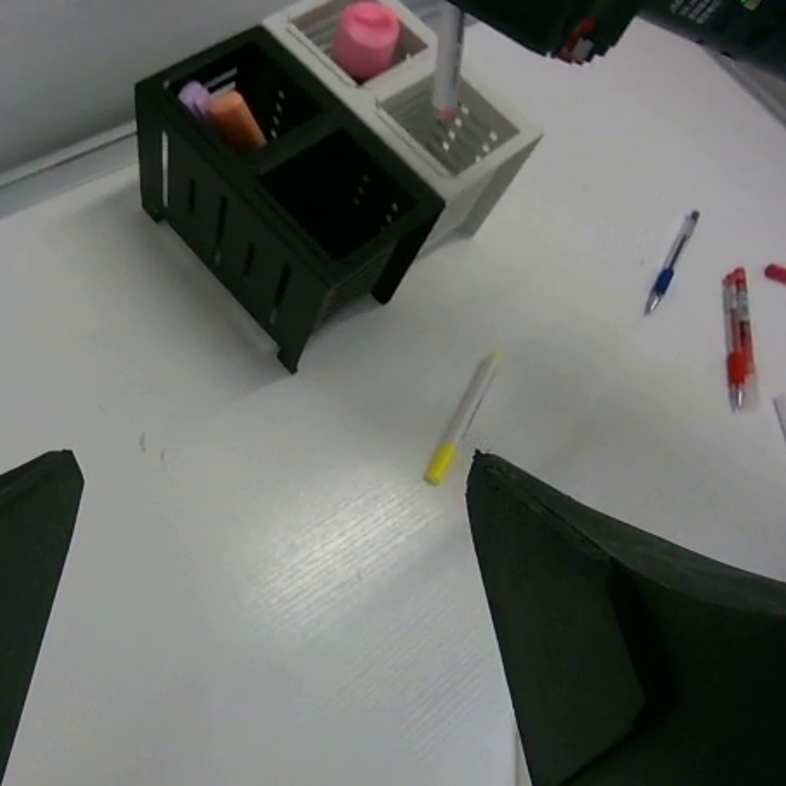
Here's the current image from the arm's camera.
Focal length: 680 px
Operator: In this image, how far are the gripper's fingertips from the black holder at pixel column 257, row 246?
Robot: The gap is 0.306m.
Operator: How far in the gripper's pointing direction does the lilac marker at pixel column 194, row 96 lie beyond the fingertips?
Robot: Something like 0.346m.
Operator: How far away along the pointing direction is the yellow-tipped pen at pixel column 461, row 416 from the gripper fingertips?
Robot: I'd say 0.236m.
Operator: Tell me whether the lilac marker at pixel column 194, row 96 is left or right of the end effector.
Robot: Left!
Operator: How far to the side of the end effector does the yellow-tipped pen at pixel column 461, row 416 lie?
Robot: 0.135m to the right, more or less.
